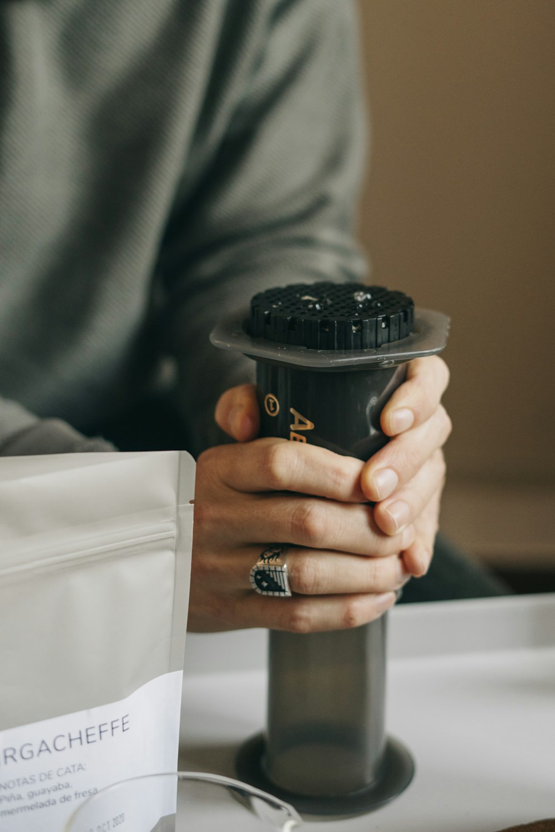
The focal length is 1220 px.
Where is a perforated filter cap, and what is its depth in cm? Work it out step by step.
Position in the image: (332, 316)
Edges: (251, 314), (413, 316)
Apparent size = √((413 − 251)² + (316 − 314)²) = 162 px
Actual size ≈ 6.6 cm
Distance = focal length × actual size ÷ apparent size = 1220 × 6.6 ÷ 162 = 49.7 cm
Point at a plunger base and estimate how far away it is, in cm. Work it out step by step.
Position in the image: (332, 805)
Edges: (237, 773), (407, 785)
Apparent size = √((407 − 237)² + (785 − 773)²) = 170 px
Actual size ≈ 7.6 cm
Distance = focal length × actual size ÷ apparent size = 1220 × 7.6 ÷ 170 = 54.5 cm
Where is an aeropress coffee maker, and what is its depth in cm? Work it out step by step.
Position in the image: (339, 415)
Edges: (327, 282), (327, 815)
Apparent size = 815 − 282 = 533 px
Actual size ≈ 23.0 cm
Distance = focal length × actual size ÷ apparent size = 1220 × 23.0 ÷ 533 = 52.6 cm
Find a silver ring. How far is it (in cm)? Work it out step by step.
Position in the image: (271, 573)
Edges: (270, 594), (274, 543)
Apparent size = √((274 − 270)² + (594 − 543)²) = 51 px
Actual size ≈ 2.2 cm
Distance = focal length × actual size ÷ apparent size = 1220 × 2.2 ÷ 51 = 52.6 cm
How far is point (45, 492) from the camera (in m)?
0.418
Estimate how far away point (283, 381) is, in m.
0.500
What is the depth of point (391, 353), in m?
0.478
